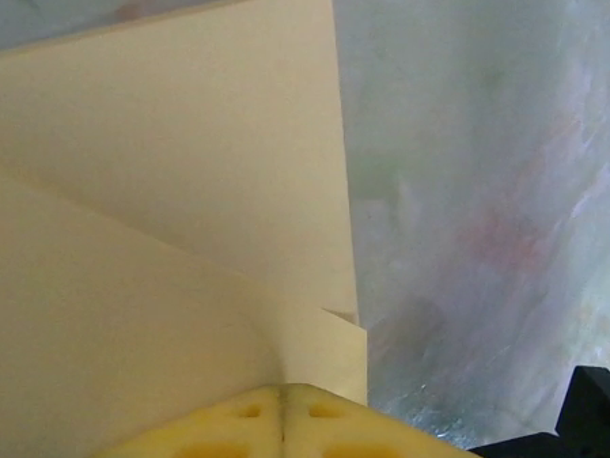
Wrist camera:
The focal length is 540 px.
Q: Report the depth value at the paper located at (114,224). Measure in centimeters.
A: 6.2 centimeters
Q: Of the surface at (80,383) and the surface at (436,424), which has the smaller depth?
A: the surface at (80,383)
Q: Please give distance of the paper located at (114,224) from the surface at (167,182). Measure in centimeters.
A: 0.9 centimeters
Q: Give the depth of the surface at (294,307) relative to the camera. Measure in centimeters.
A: 9.1 centimeters
